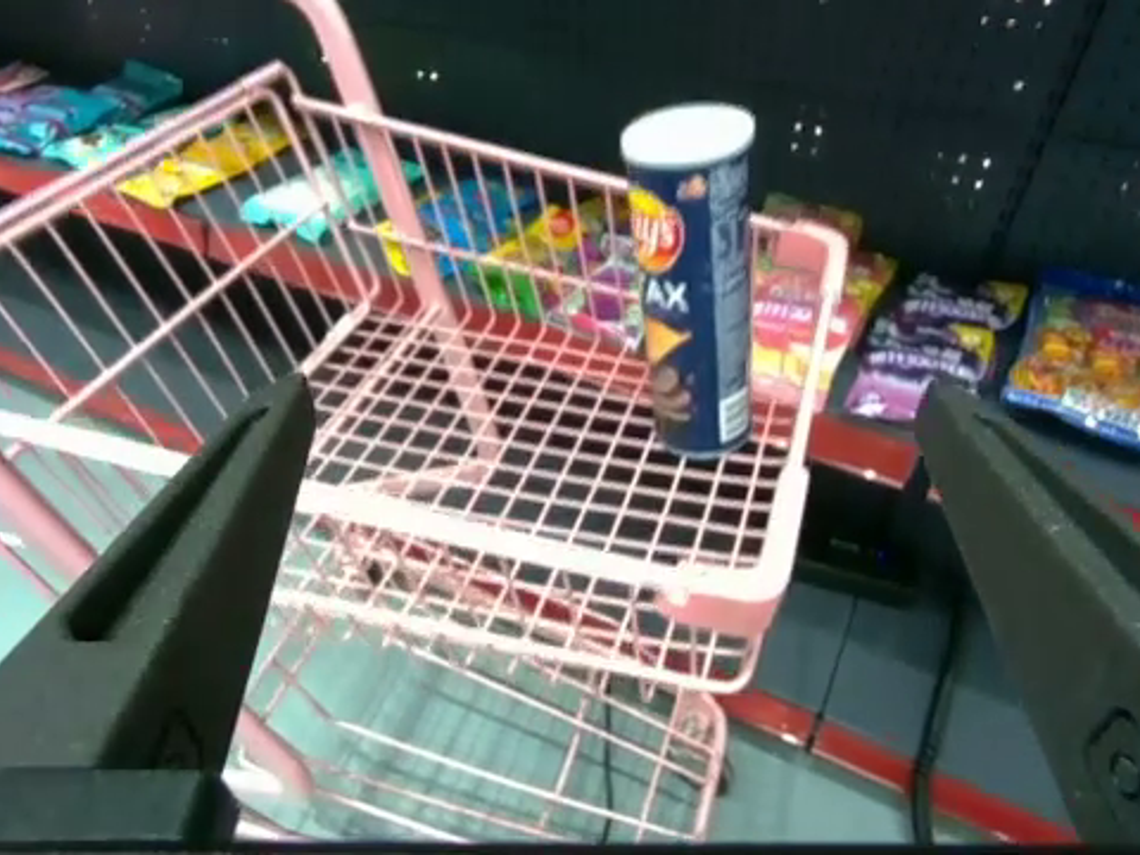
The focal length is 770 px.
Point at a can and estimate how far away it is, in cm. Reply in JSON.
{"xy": [687, 143], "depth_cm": 38.7}
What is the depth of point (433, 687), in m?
1.036
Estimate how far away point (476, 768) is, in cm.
96.1
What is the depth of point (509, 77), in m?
0.944
